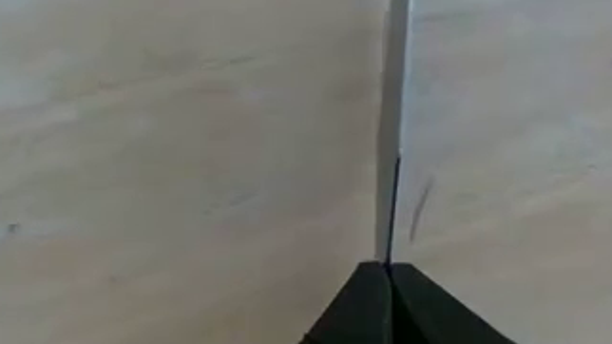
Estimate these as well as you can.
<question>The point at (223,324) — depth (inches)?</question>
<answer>4.7 inches</answer>
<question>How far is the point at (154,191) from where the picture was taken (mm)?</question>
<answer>115 millimeters</answer>
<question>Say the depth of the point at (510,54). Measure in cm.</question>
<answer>12.8 centimeters</answer>
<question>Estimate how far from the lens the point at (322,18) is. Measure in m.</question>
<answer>0.118 meters</answer>
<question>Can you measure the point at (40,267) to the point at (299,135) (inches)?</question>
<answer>2.1 inches</answer>
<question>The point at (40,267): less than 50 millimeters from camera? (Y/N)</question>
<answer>N</answer>
